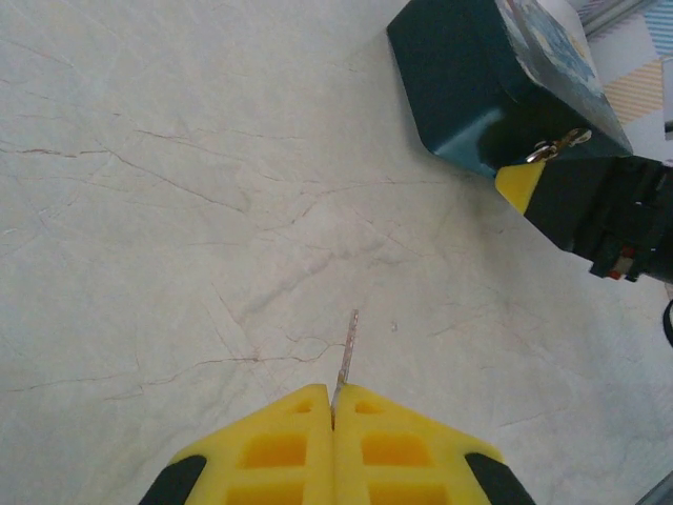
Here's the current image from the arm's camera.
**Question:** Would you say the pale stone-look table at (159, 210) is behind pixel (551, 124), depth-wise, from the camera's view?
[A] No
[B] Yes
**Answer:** A

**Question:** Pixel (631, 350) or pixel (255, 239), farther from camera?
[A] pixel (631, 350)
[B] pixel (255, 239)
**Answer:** A

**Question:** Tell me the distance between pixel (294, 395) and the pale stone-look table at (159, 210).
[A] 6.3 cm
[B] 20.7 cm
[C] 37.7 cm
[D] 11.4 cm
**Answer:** D

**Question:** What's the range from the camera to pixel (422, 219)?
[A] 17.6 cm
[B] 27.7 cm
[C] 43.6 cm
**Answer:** B

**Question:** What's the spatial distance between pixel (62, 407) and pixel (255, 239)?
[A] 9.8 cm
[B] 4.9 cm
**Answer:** A

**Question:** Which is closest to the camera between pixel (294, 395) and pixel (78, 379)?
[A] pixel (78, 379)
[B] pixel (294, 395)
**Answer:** B

